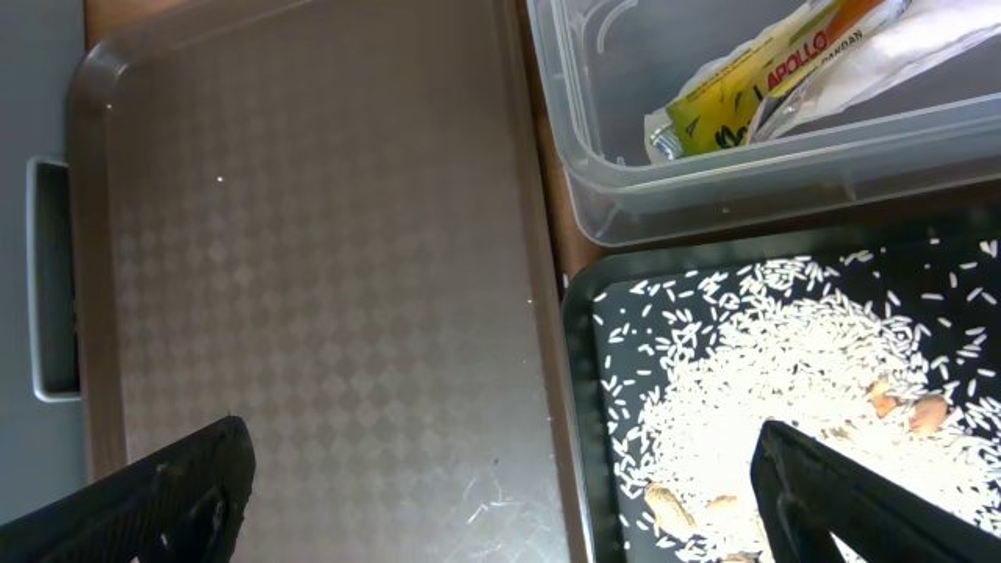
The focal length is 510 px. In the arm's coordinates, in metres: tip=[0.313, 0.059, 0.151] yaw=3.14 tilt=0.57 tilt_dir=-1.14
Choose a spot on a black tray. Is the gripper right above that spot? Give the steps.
Black tray: pixel (961, 227)
Spot straight below the gripper: (580, 377)
Gap right in the image ≈ 0.158 m
Gap up in the image ≈ 0.066 m
Image right, in the arm's axes = (cos(yaw), sin(yaw)) = (cos(3.14), sin(3.14)) = (-1.000, 0.002)
Image up, in the arm's axes = (-sin(yaw), cos(yaw)) = (-0.002, -1.000)
Move = gap right * image right + gap up * image up = 0.158 * (-1.000, 0.002) + 0.066 * (-0.002, -1.000) = (-0.158, -0.066) m
Target = tip + move = (0.313, 0.059) + (-0.158, -0.066) = (0.155, -0.007) m
Distance to move = sqrt((-0.158)^2 + (-0.066)^2) = 0.171 m
Lined up (within 0.02 m)? 0.171 >= 0.02, so no
